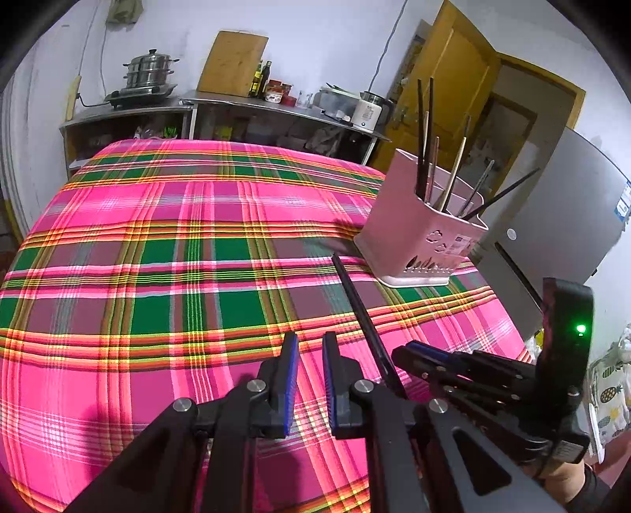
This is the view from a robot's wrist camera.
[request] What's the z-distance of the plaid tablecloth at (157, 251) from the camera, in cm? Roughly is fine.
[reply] 21
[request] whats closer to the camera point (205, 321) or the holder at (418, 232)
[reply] point (205, 321)
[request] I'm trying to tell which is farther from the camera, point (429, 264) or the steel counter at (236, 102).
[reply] steel counter at (236, 102)
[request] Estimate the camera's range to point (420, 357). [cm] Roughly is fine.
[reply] 17
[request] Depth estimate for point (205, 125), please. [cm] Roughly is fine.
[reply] 111
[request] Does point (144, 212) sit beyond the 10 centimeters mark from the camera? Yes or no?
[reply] yes
